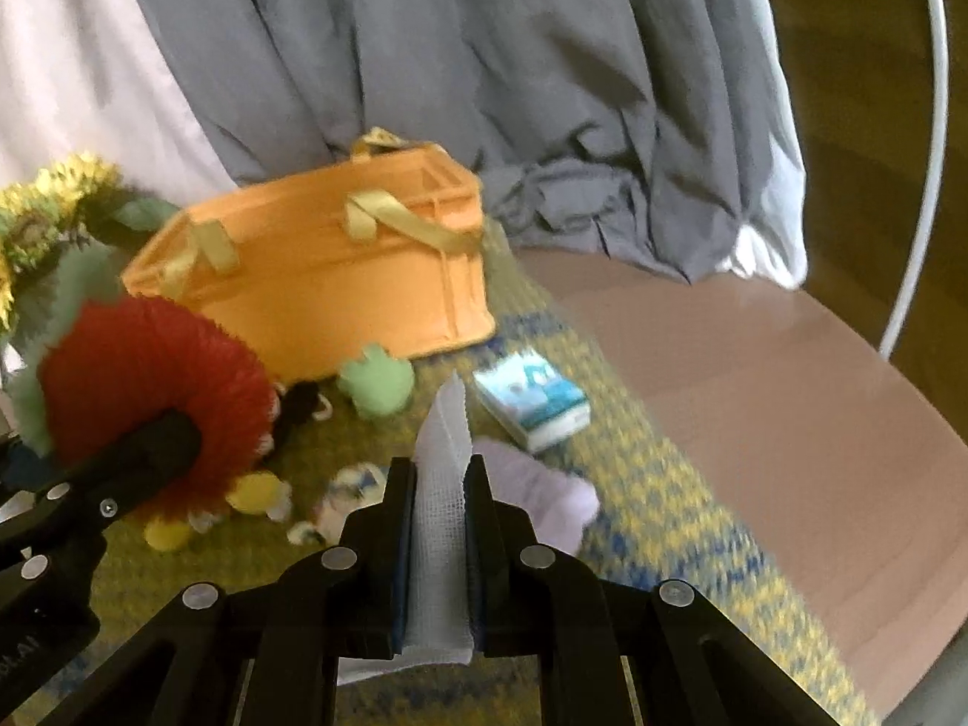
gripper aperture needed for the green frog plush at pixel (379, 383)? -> 5.3 centimeters.
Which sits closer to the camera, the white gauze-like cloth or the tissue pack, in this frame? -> The white gauze-like cloth.
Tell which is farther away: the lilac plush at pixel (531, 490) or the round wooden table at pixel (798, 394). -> The round wooden table.
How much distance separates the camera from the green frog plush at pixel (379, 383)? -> 33.1 centimeters.
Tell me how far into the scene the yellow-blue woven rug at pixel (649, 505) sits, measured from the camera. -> 23.9 centimeters.
